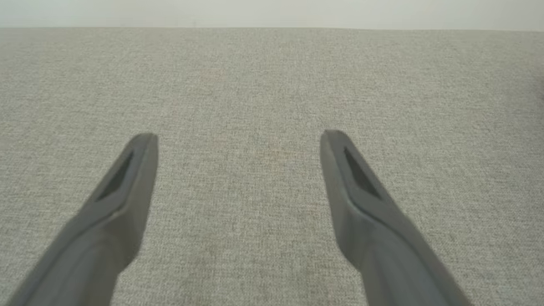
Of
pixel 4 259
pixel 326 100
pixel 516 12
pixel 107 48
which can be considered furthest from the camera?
pixel 516 12

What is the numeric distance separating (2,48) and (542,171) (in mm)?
434

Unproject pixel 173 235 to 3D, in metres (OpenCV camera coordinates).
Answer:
(-0.047, 0.039, 0.196)

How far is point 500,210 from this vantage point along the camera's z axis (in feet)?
0.69

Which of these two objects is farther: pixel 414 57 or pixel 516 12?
pixel 516 12

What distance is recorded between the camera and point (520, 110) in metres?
0.28

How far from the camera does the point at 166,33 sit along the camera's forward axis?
15.99 inches

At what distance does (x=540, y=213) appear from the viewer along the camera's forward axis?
209mm

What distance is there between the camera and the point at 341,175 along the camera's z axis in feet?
0.32

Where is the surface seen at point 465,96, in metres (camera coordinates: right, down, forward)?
(0.135, -0.040, 0.290)

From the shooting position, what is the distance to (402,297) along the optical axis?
72mm

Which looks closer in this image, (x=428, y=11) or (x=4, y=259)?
(x=4, y=259)

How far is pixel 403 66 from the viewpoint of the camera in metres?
0.33

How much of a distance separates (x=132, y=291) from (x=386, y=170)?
0.14 metres

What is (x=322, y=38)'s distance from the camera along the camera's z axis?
38.1 cm

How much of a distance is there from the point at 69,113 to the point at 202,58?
4.67 inches

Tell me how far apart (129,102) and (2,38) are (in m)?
0.21

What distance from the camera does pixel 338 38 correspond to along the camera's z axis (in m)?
0.39

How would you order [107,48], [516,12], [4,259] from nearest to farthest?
1. [4,259]
2. [107,48]
3. [516,12]

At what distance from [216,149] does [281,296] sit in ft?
0.32

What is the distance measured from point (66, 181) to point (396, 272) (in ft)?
0.65

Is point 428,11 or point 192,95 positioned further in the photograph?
point 428,11

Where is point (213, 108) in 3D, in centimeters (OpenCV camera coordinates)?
(-4.0, -3.0, 27.5)
